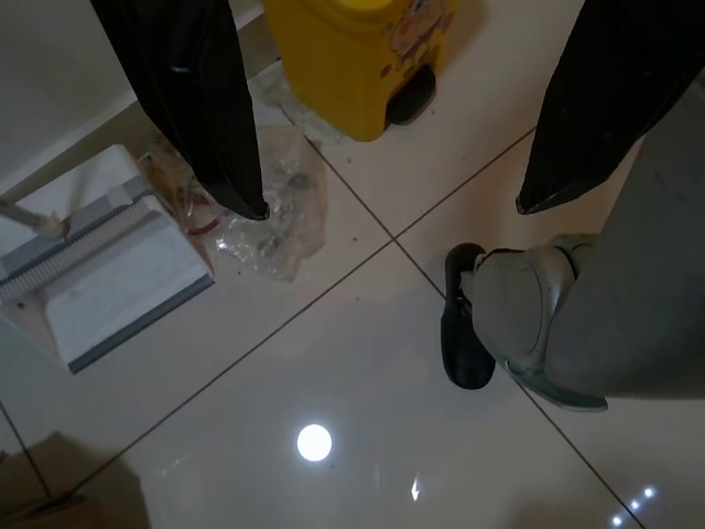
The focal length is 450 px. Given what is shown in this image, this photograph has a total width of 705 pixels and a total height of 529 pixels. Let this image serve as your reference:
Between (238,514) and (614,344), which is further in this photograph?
(238,514)

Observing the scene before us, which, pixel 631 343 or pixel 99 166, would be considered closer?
pixel 631 343

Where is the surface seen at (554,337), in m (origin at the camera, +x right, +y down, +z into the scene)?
(0.107, 0.042, 0.236)

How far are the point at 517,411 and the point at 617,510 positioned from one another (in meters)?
0.174

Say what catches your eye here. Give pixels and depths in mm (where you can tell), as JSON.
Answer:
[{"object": "glossy cream floor tiles", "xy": [331, 364], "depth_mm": 604}, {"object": "crumpled clear plastic wrapper", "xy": [275, 209]}, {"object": "yellow plastic bin", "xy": [359, 54], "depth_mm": 460}]

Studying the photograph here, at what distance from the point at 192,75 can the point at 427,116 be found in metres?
0.656

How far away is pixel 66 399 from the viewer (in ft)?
1.908

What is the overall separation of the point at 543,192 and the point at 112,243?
0.592 metres

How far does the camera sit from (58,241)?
1.694 feet

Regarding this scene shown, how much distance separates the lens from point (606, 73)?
0.249 feet

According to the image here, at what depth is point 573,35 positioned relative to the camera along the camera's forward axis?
0.086 metres

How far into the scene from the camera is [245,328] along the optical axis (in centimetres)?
61.1

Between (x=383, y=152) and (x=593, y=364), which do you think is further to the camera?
(x=383, y=152)

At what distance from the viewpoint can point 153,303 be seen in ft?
1.977

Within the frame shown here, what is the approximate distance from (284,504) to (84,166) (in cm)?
49.9

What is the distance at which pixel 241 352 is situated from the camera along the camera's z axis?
60.5 cm

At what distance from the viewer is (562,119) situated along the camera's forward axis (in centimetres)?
9.1

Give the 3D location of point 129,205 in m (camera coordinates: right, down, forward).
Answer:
(-0.271, -0.065, 0.540)
